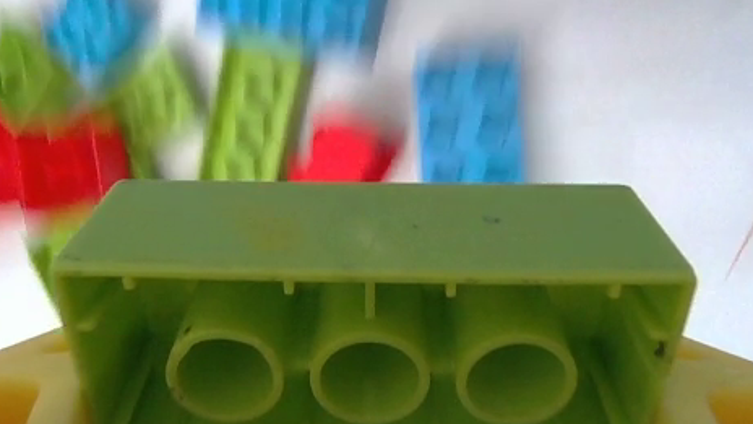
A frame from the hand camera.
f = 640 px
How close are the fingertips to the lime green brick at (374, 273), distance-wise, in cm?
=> About 3.9 centimeters from the lime green brick at (374, 273).
